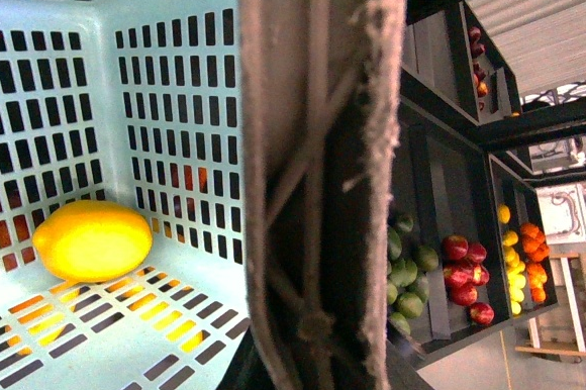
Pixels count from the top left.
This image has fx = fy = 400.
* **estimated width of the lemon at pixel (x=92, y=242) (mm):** 60
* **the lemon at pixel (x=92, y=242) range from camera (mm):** 283
